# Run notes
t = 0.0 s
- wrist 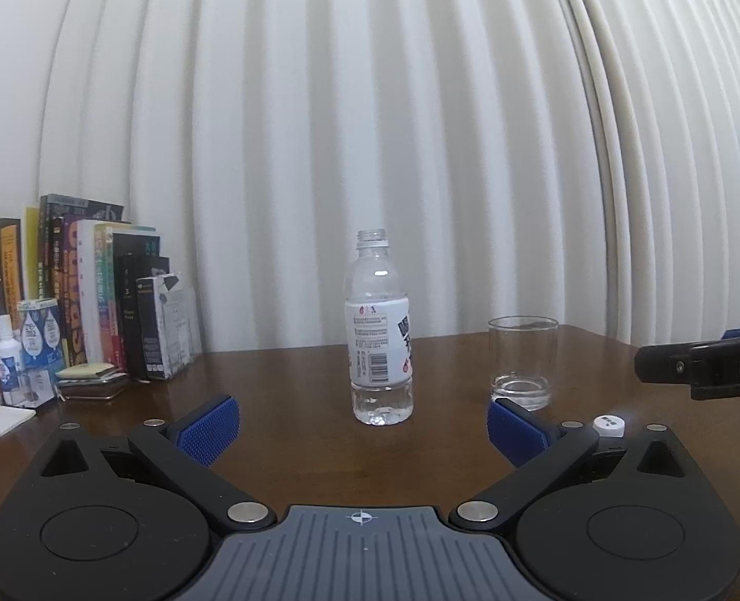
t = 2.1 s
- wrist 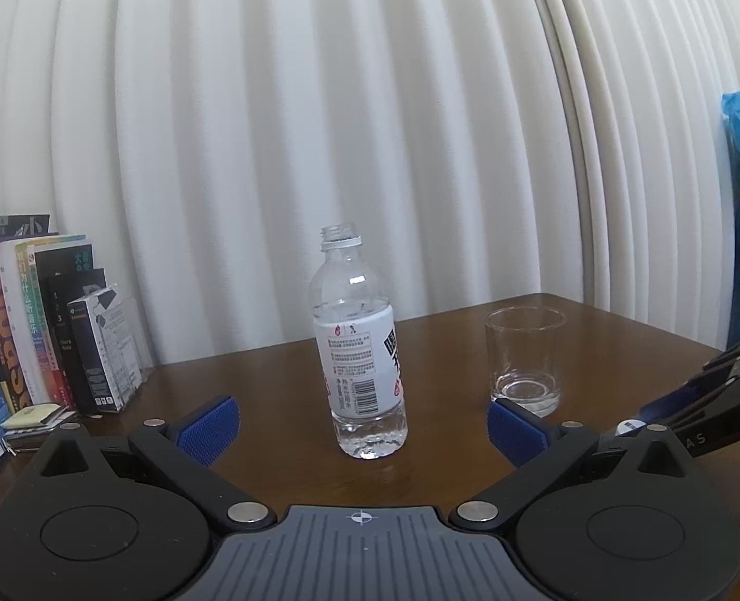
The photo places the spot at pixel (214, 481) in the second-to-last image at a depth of 6.6 centimeters.
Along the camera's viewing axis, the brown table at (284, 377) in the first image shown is 51.2 centimeters out.
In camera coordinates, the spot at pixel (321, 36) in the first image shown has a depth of 66.2 centimeters.
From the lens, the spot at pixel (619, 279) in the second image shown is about 69.5 centimeters away.
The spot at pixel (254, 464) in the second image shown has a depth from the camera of 29.5 centimeters.
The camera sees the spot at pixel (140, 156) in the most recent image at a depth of 52.4 centimeters.
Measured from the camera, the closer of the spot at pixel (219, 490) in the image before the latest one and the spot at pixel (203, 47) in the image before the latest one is the spot at pixel (219, 490) in the image before the latest one.
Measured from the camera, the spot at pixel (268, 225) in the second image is 62.8 centimeters away.
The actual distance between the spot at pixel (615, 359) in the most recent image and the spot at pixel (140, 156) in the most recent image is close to 74.0 centimeters.
